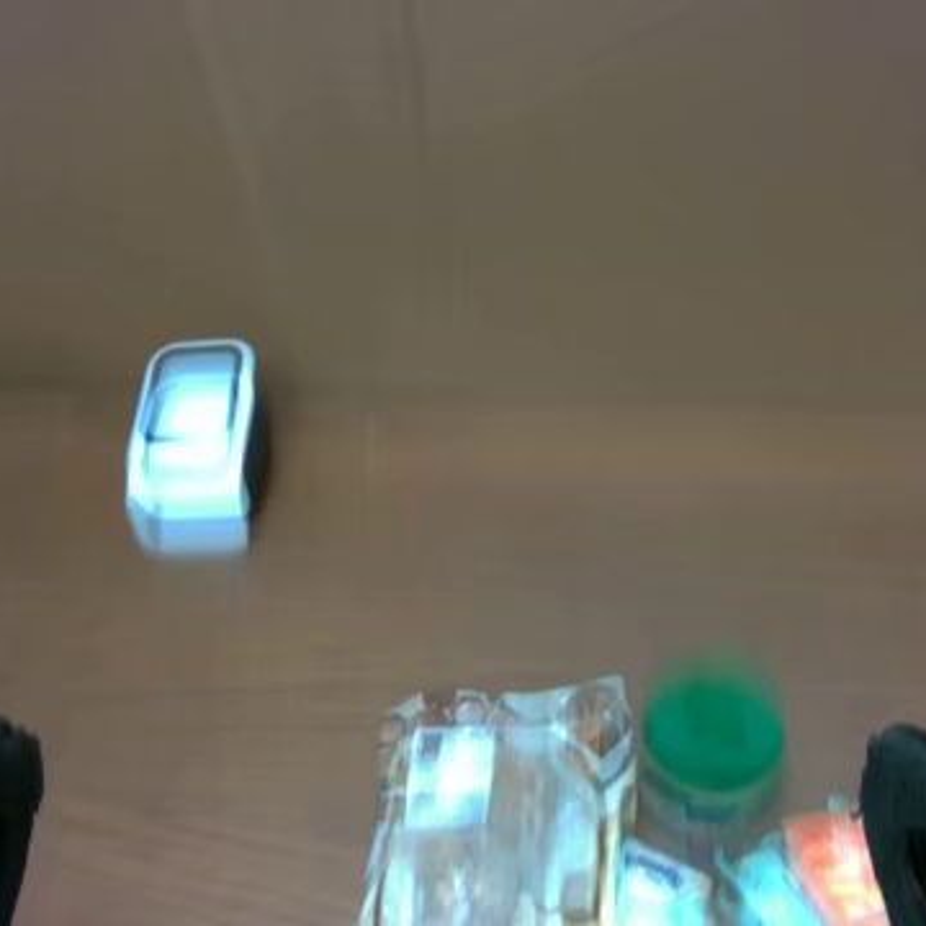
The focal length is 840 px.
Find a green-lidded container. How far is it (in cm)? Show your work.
Pixel: (711, 729)
Endpoints: (711, 659), (711, 852)
Apparent span = 852 - 659 = 193 px
Real span ≈ 9.6 cm
Depth = focal length × real span / apparent span = 840 × 9.6 / 193 = 41.8 cm
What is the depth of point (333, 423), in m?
0.724
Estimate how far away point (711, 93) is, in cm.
50.5
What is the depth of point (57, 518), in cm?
68.0
